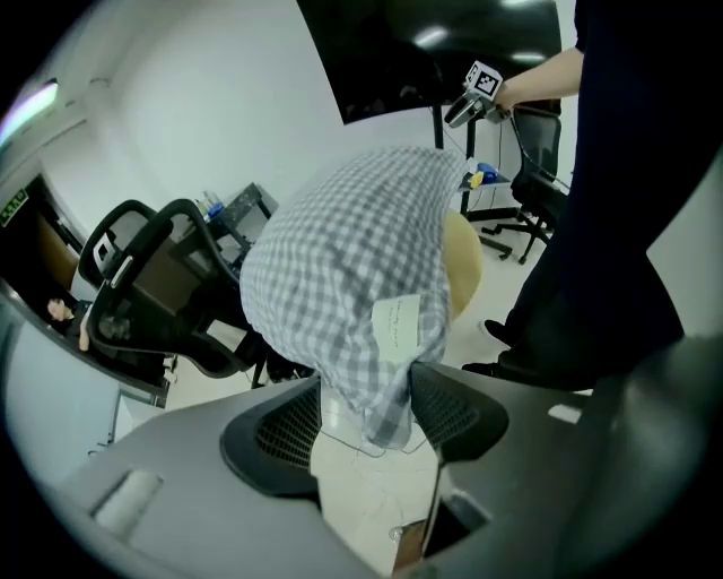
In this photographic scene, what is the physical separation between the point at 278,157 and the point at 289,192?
0.294 meters

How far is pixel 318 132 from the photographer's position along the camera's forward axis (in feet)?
2.920

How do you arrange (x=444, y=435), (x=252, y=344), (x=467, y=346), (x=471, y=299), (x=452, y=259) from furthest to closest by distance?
(x=467, y=346), (x=252, y=344), (x=452, y=259), (x=471, y=299), (x=444, y=435)

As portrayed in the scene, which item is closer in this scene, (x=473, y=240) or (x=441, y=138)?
(x=473, y=240)

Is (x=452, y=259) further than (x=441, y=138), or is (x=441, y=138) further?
(x=441, y=138)

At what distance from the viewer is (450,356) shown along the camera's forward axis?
84.6cm

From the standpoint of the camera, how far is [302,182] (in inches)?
46.15

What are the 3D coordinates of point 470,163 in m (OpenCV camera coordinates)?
(0.605, -0.690, 0.751)

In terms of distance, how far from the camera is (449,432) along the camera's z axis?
0.230 ft

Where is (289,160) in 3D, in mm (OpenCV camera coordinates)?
(-540, -914, 1026)

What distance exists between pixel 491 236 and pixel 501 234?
0.342ft

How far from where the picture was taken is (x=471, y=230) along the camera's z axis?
409mm

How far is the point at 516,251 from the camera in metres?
1.099

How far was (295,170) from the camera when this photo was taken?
109.3cm

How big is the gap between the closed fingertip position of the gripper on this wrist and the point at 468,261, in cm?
35.4

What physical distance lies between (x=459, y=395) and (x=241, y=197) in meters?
1.497

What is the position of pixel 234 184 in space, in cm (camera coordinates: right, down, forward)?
(-109.6, -85.1, 111.9)

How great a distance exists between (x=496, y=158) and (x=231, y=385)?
9.025 ft

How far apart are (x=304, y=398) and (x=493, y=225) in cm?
184.1

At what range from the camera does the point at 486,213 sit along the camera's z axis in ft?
4.302

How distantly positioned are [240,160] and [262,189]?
30.2cm

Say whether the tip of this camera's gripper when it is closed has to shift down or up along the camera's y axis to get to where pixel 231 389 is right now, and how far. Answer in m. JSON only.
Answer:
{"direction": "down", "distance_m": 0.776}

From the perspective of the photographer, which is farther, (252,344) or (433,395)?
(252,344)

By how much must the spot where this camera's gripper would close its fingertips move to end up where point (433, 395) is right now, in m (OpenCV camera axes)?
(0.033, 0.012, -0.023)

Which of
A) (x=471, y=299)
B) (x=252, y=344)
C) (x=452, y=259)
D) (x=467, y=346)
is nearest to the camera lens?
(x=471, y=299)

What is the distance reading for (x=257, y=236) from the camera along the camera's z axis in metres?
1.540

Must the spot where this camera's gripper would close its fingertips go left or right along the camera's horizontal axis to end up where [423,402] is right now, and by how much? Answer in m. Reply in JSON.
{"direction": "right", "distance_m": 0.032}
